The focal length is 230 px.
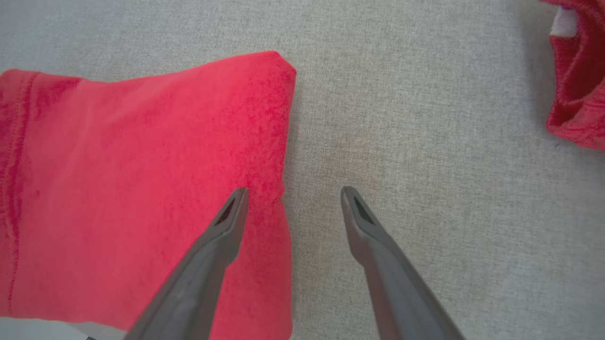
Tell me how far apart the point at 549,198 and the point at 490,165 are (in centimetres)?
3.6

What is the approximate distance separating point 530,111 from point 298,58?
14.6 centimetres

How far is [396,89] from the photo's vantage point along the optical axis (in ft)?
0.474

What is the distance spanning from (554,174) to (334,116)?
129mm

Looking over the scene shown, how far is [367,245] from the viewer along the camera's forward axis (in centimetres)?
7.6

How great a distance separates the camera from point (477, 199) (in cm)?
12.9

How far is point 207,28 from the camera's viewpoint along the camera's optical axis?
17.4cm

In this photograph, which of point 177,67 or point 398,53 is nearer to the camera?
point 398,53

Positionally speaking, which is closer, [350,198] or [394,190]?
[350,198]

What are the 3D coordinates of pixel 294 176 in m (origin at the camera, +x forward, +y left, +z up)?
(0.145, 0.005, -0.005)

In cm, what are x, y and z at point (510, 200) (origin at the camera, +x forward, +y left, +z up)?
(12.6, -11.6, -1.7)

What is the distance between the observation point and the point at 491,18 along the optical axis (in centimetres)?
14.9

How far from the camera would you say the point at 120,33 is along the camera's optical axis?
187 millimetres

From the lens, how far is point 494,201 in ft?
0.417

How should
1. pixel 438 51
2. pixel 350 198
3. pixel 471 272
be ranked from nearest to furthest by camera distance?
pixel 350 198 < pixel 471 272 < pixel 438 51

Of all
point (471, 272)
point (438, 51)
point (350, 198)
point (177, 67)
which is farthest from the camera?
point (177, 67)

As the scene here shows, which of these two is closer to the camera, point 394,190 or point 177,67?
point 394,190

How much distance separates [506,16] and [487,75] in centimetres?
5.1

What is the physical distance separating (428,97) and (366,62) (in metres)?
0.045

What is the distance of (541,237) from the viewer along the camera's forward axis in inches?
4.79

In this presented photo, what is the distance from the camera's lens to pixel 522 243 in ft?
0.403

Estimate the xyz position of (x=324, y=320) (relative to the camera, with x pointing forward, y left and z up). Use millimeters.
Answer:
(135, -13, -89)

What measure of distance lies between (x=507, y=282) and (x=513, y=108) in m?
0.100
